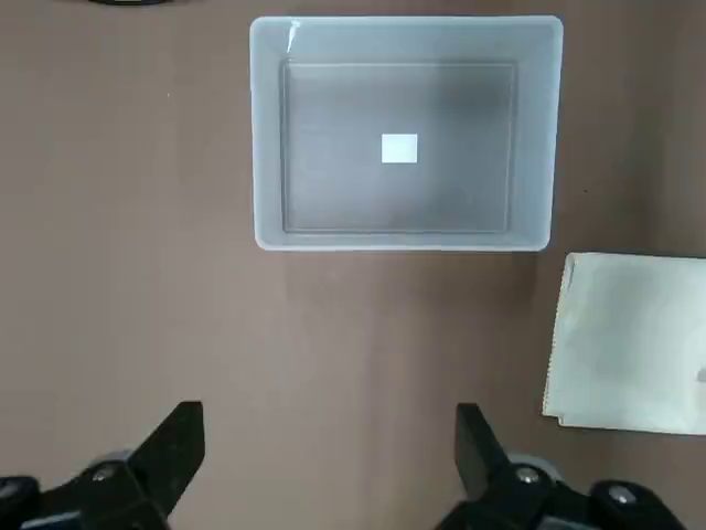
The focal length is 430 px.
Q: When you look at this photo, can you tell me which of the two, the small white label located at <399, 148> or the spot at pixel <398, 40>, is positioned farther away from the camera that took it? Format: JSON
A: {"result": "small white label located at <399, 148>"}
